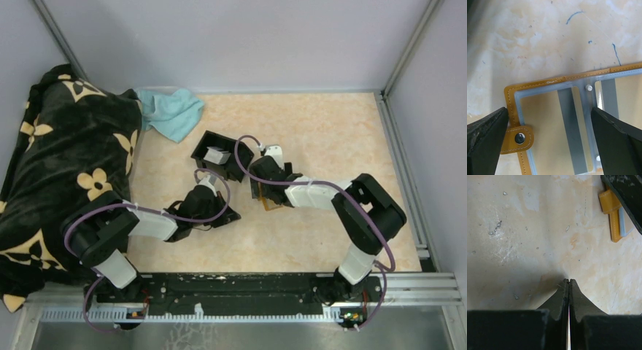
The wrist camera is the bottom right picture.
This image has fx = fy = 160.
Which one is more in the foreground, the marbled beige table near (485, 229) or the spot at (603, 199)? marbled beige table near (485, 229)
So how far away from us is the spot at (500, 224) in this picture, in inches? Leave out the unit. 4.1
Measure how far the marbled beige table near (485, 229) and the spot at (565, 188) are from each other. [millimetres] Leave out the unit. 73
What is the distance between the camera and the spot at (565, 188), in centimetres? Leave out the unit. 13.0
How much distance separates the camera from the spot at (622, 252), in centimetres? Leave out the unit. 21.9
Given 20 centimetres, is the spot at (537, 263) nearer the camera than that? Yes.
